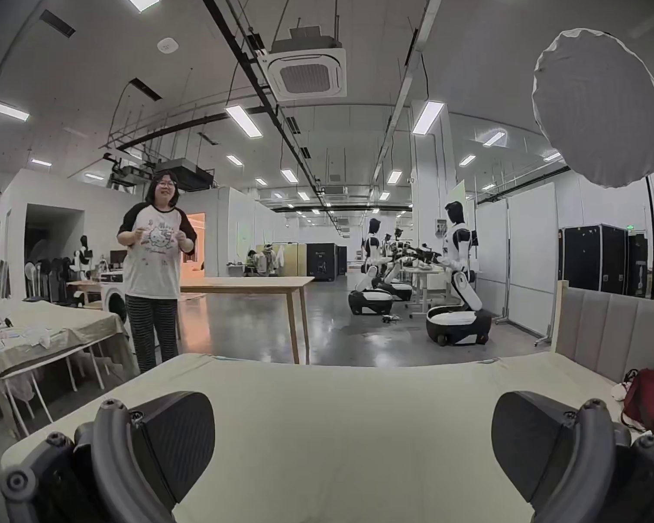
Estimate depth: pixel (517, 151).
approx. 617 cm
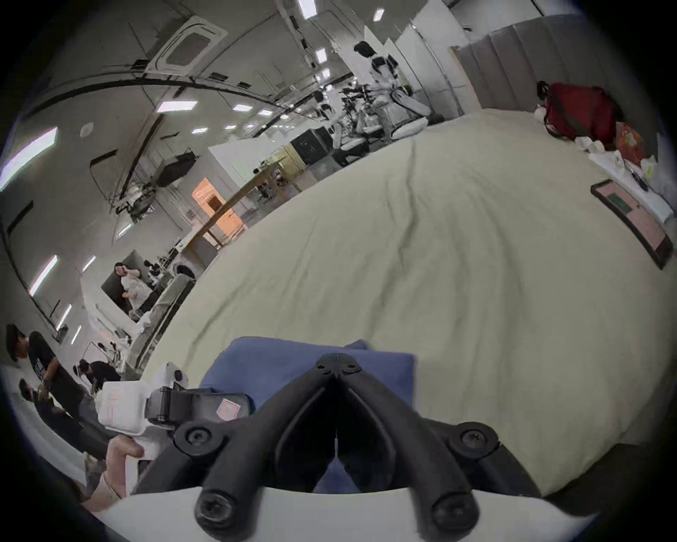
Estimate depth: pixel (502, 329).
approx. 12 cm
